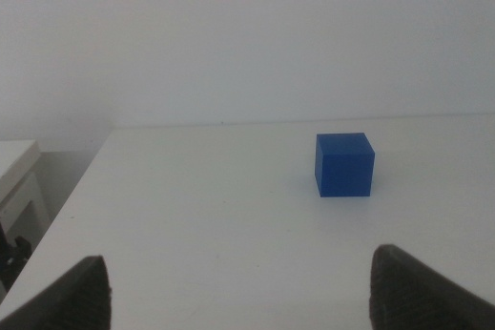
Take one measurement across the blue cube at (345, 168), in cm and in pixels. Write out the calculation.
Actual size ≈ 6.9 cm
Opposite edges: (345, 134), (345, 196)
Apparent size = 196 - 134 = 62 px
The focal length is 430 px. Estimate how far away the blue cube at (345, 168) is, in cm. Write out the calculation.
Distance from the camera = focal length × actual size / apparent size = 430 × 6.9 / 62 = 47.9 cm
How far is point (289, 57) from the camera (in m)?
0.596
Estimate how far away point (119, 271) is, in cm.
37.8
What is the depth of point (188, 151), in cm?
58.5
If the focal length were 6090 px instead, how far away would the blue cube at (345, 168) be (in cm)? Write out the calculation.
Distance from the camera = focal length × actual size / apparent size = 6090 × 6.9 / 62 = 677.8 cm
